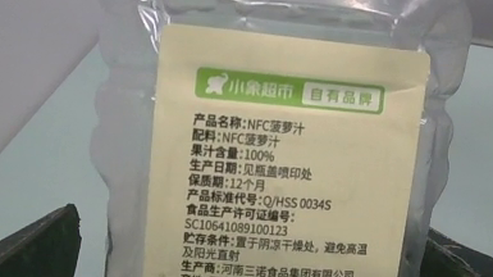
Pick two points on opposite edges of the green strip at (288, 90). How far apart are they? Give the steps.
Physical span: about 3.7 cm
Edges: (196, 81), (383, 101)
Apparent span = sqrt((383 - 196)^2 + (101 - 81)^2) = 188 px
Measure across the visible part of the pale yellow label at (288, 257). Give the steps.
Physical span: about 5.2 cm
Edges: (146, 243), (397, 268)
Apparent span = sqrt((397 - 146)^2 + (268 - 243)^2) = 252 px
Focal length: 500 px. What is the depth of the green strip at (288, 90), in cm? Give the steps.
Depth = focal length * physical span / apparent span = 500 * 3.7 / 188 = 9.8 cm
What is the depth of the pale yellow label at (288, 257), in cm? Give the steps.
Depth = focal length * physical span / apparent span = 500 * 5.2 / 252 = 10.3 cm
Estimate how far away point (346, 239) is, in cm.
10.2
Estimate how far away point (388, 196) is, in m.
0.10
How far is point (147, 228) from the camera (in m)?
0.10
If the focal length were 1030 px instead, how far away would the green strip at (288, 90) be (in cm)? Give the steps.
Depth = focal length * physical span / apparent span = 1030 * 3.7 / 188 = 20.3 cm
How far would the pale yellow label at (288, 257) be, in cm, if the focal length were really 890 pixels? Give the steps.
Depth = focal length * physical span / apparent span = 890 * 5.2 / 252 = 18.4 cm
